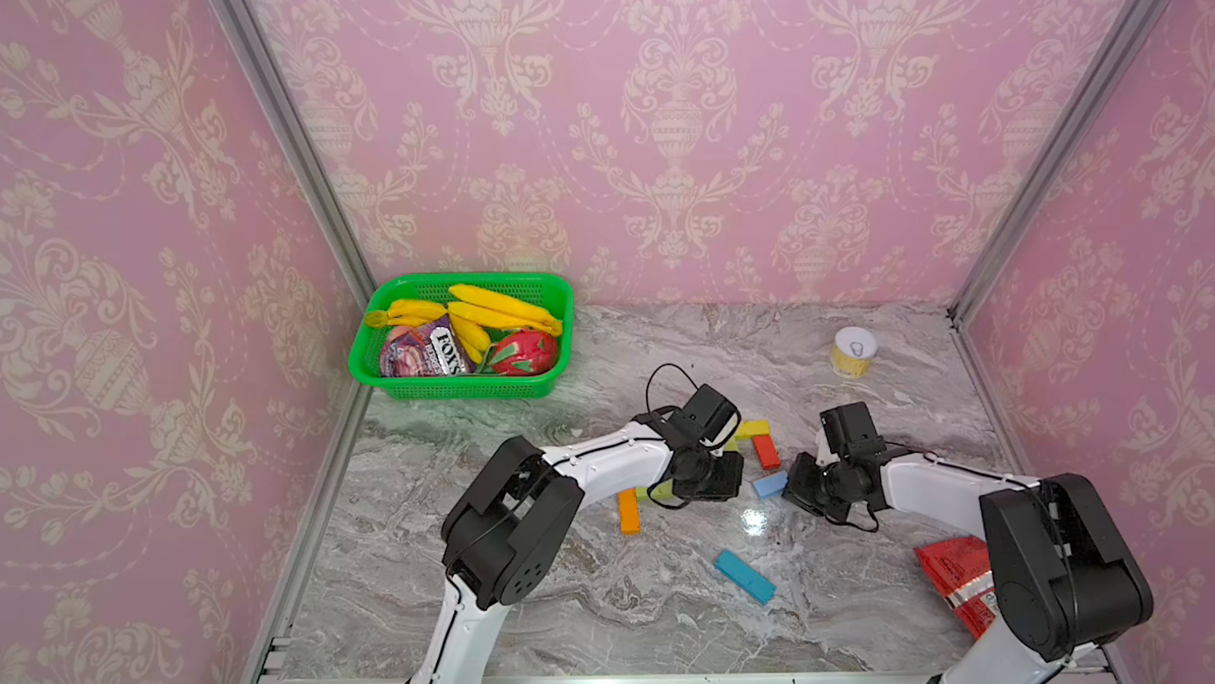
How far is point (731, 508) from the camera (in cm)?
96.0
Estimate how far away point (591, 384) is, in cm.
111.8
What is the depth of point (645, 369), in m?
1.140
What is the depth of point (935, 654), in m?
0.826
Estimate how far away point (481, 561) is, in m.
0.539
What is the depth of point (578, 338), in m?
1.201
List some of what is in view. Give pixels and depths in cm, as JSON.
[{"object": "yellow white can", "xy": [853, 346], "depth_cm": 109.9}, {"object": "lower yellow banana", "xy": [474, 342], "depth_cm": 111.3}, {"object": "purple snack packet", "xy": [435, 351], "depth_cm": 107.5}, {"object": "green plastic basket", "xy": [367, 354], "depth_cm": 107.2}, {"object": "red dragon fruit", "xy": [521, 352], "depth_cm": 105.2}]
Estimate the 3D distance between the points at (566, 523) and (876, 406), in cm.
73.5
